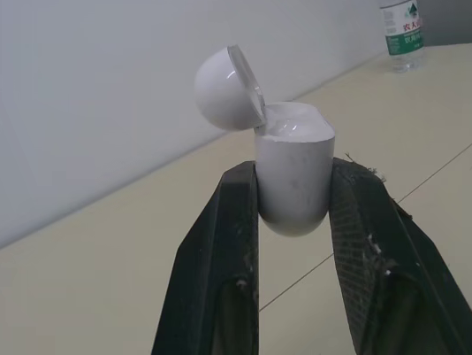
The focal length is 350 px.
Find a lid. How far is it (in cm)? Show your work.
Pixel: (230, 100)
Edges: (209, 57), (245, 129)
Apparent span = √((245 − 209)² + (129 − 57)²) = 80 px
Physical span ≈ 1.9 cm
Depth = focal length × physical span ÷ apparent span = 350 × 1.9 ÷ 80 = 8.3 cm
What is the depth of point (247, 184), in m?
0.079
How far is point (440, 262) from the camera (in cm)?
6.4
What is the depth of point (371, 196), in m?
0.074
